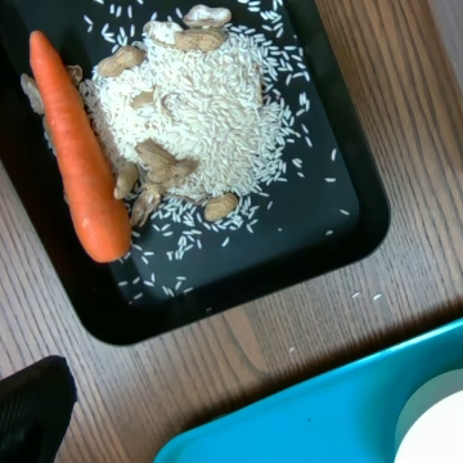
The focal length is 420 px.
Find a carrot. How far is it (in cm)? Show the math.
Position in the image: (98, 211)
Edges: (38, 31), (113, 258)
Size in pixels = √((113 − 38)² + (258 − 31)²) = 239 px
True size ≈ 13.4 cm
Distance = focal length × true size ÷ size in pixels = 420 × 13.4 ÷ 239 = 23.5 cm
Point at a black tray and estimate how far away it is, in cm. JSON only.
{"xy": [278, 256], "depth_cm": 26.8}
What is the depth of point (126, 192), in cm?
24.9
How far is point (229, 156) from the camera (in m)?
0.25
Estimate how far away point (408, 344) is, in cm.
26.4
